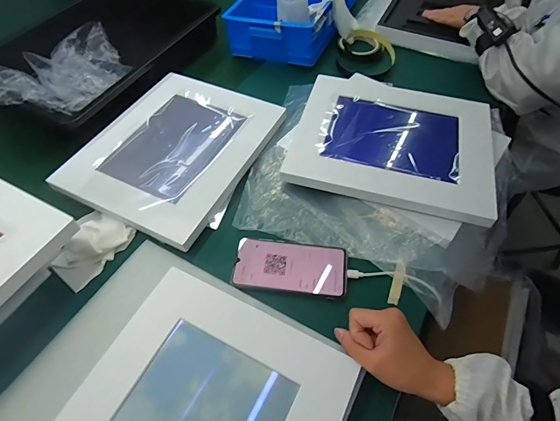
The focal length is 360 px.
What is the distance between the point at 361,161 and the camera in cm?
54.0

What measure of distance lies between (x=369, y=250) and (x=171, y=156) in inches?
13.02

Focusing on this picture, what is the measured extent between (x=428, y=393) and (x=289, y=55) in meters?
0.625

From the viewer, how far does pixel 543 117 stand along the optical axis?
74.9cm

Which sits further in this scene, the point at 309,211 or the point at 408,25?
the point at 408,25

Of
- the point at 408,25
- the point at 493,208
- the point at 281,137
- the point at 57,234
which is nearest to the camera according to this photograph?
the point at 57,234

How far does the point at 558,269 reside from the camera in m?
1.276

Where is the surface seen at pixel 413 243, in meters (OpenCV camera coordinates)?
(0.178, 0.044, 0.479)

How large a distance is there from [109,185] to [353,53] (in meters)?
0.536

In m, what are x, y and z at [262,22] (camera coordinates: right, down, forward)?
(-0.033, -0.363, 0.693)

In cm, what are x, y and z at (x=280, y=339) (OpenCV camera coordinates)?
(0.1, 14.3, 40.7)

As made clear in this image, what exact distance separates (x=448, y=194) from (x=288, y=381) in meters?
0.326

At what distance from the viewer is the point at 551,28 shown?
22.73 inches

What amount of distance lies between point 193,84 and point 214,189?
252 mm

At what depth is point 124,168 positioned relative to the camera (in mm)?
553

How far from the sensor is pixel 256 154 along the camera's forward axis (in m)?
0.578

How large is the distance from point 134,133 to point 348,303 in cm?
42.7

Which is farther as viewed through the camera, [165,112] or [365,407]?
[165,112]

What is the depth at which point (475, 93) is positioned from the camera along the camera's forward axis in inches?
26.68

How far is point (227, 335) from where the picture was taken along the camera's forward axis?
0.409 m

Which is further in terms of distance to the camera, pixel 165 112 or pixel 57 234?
pixel 165 112

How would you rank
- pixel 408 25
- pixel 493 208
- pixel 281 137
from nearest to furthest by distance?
pixel 493 208
pixel 281 137
pixel 408 25

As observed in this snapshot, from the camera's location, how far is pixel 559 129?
2.477ft
